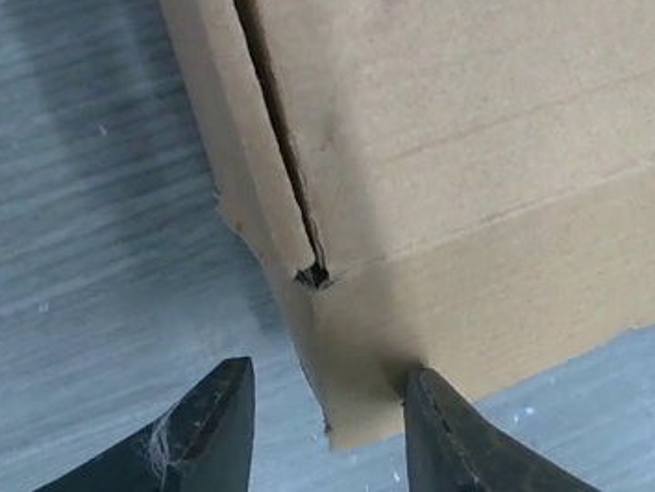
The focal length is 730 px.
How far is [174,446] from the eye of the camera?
3.79 inches

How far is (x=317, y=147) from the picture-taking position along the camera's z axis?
0.110m

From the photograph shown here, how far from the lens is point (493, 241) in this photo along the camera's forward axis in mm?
127

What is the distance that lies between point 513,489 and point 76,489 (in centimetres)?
5.0

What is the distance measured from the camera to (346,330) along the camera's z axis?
0.124m

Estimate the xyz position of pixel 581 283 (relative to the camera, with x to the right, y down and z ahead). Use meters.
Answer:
(0.049, 0.007, 0.139)

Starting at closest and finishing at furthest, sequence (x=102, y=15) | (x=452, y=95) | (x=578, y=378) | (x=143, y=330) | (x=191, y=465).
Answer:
(x=191, y=465)
(x=452, y=95)
(x=102, y=15)
(x=143, y=330)
(x=578, y=378)

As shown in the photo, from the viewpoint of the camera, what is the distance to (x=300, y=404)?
19.4 cm

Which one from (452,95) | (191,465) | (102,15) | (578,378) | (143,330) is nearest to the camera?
(191,465)

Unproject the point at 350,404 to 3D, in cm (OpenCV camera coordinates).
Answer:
(0.4, 3.0, 13.4)

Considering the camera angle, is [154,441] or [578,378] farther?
[578,378]

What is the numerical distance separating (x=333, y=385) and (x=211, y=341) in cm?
5.9

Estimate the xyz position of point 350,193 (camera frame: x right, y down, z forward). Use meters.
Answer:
(0.004, -0.008, 0.114)

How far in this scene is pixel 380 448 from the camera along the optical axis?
0.682 ft

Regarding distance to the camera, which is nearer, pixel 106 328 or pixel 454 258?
pixel 454 258

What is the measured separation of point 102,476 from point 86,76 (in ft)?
0.318

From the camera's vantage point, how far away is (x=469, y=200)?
12.2 cm

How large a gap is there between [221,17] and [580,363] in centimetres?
16.9

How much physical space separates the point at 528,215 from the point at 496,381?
4.0 centimetres

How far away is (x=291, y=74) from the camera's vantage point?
10.6 cm

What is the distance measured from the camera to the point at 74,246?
0.164 metres
